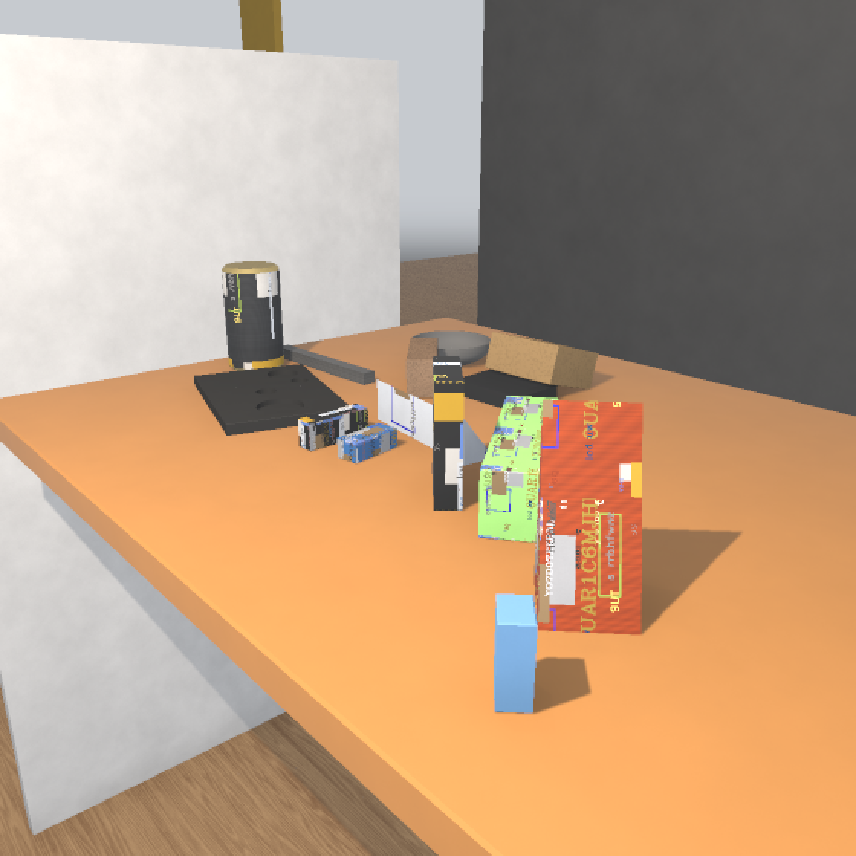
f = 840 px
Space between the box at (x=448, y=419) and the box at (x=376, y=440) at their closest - 6.3 cm
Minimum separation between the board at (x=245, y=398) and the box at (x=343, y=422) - 3.3 cm
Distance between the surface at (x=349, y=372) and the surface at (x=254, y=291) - 14.2 cm
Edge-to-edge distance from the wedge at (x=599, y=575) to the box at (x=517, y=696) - 4.6 cm
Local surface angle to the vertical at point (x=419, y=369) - 2°
